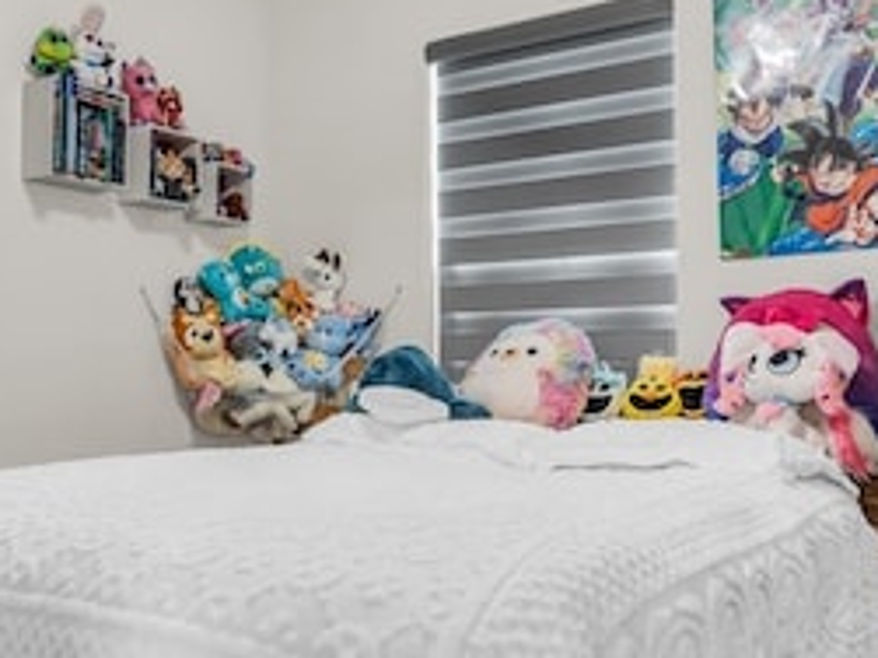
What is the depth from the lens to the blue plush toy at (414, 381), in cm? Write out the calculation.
Edges: (352, 398), (488, 411)
Physical span across the line of sight ≈ 38.9 cm
Apparent span = sqrt((488 - 352)^2 + (411 - 398)^2) = 137 px
Focal length ≈ 1040 px
Depth = focal length * physical span / apparent span = 1040 * 38.9 / 137 = 295.3 cm
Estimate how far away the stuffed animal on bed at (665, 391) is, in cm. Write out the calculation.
Edges: (612, 405), (704, 404)
Physical span across the line of sight ≈ 25.3 cm
Apparent span = sqrt((704 - 612)^2 + (405 - 404)^2) = 92 px
Depth = focal length * physical span / apparent span = 1040 * 25.3 / 92 = 286.0 cm
